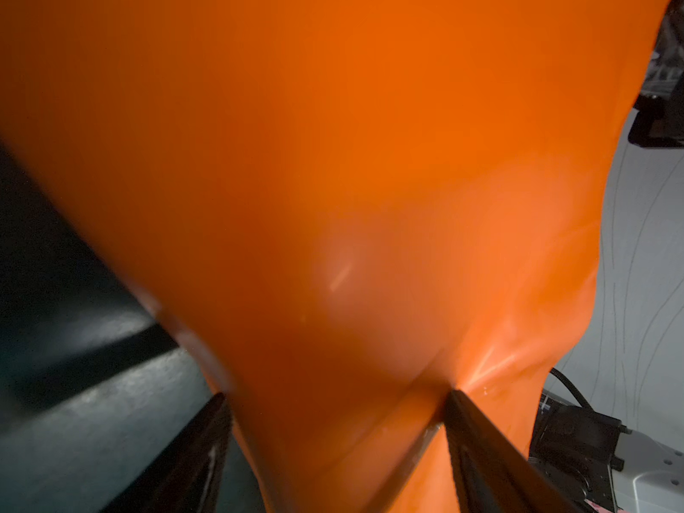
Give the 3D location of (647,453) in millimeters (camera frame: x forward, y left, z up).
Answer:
(326, -337, -204)

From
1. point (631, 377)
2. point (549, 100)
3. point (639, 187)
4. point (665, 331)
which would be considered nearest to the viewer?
point (549, 100)

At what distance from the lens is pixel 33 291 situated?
0.236ft

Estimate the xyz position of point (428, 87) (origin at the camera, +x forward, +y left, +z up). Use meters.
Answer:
(0.050, -0.015, 0.028)

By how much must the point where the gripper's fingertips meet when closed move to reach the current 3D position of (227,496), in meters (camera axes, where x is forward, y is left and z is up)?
(0.037, 0.051, -0.055)

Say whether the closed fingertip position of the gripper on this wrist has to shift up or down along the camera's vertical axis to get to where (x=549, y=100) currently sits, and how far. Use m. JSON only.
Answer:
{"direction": "up", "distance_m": 0.080}

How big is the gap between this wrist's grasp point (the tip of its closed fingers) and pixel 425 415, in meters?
0.03

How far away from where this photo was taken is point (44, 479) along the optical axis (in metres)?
0.09

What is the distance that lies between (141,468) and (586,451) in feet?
1.51

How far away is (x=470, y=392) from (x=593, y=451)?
0.38 metres

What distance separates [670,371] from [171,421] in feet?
2.85

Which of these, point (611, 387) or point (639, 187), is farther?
point (611, 387)

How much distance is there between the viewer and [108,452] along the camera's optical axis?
9.5 centimetres

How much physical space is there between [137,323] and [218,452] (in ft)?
0.15

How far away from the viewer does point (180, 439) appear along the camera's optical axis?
7.3 cm

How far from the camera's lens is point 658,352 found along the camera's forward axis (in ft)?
1.90

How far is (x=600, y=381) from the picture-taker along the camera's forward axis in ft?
2.22

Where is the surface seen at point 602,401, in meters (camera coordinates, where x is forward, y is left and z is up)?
(0.698, -0.619, -0.324)

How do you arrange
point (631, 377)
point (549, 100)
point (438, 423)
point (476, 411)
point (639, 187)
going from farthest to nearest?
point (631, 377) → point (639, 187) → point (438, 423) → point (476, 411) → point (549, 100)

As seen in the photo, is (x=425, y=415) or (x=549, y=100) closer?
(x=549, y=100)

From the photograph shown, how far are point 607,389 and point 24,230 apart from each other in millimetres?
962

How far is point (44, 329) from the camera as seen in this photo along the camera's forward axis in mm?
75

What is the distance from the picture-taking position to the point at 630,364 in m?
0.62

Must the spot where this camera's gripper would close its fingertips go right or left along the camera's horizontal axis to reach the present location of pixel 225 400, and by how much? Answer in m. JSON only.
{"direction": "left", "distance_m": 0.035}

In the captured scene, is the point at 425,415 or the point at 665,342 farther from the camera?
the point at 665,342

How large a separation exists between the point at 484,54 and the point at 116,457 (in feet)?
0.49

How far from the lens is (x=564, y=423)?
38.5 centimetres
